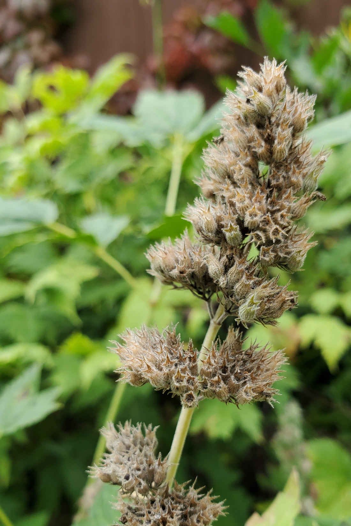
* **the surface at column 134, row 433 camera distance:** 21.5 centimeters
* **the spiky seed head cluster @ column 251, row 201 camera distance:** 18.9 centimeters
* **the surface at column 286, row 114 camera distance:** 19.0 centimeters
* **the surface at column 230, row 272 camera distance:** 19.0 centimeters
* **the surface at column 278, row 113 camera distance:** 19.2 centimeters
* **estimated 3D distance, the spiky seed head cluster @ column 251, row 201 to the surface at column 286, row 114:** 3.2 centimeters
